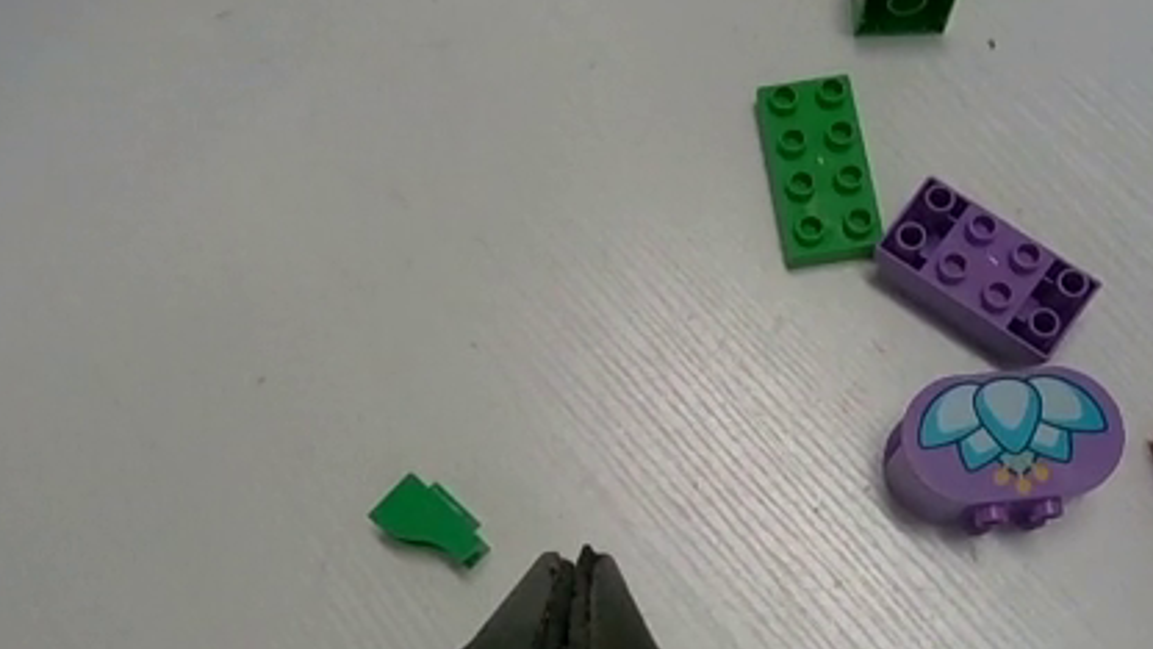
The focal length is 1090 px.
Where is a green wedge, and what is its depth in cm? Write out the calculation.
Position in the image: (430, 514)
Edges: (392, 488), (469, 565)
Apparent size = sqrt((469 - 392)**2 + (565 - 488)**2) = 109 px
Real size ~ 3.3 cm
Depth = focal length * real size / apparent size = 1090 * 3.3 / 109 = 33.0 cm
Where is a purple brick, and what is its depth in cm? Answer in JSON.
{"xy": [988, 267], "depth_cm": 33.6}
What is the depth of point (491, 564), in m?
0.341
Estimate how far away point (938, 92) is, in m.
0.372
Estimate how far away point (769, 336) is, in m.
0.354
